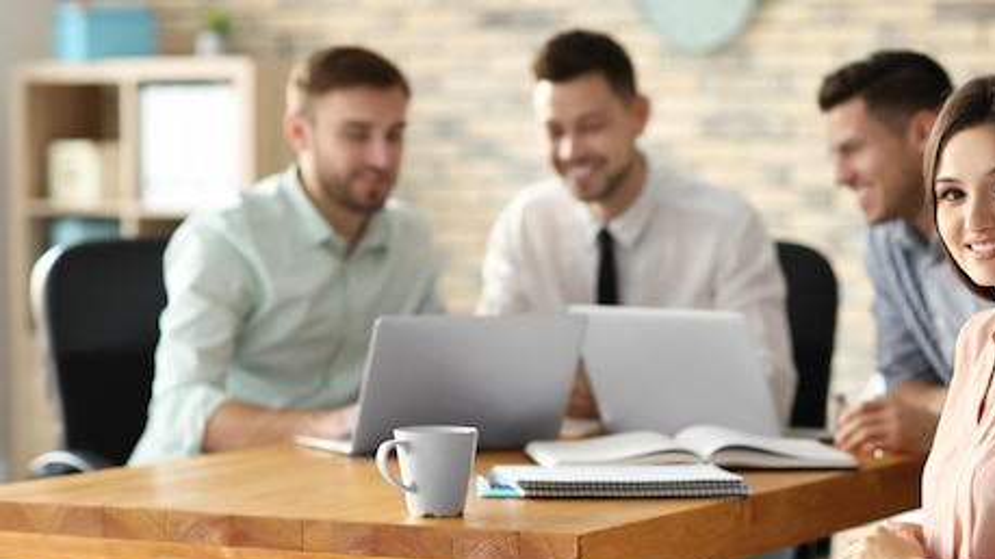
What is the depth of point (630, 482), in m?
2.46
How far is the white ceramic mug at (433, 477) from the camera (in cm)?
227.9
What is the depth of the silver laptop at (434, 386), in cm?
282.8
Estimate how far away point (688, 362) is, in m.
3.01
